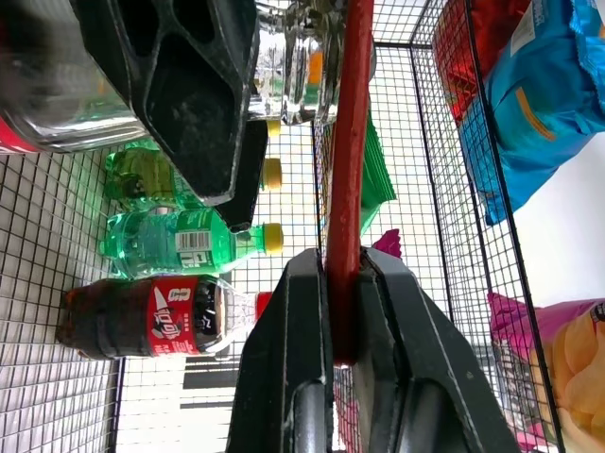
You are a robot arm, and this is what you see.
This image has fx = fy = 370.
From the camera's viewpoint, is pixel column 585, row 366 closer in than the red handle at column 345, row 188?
Nope

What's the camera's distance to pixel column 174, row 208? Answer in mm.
Approximately 332 mm

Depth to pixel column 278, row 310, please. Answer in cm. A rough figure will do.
Approximately 7 cm

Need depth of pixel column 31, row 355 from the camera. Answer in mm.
Approximately 232 mm

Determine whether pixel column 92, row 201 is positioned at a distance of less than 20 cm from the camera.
Nope

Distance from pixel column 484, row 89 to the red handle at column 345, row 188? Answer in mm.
Approximately 405 mm

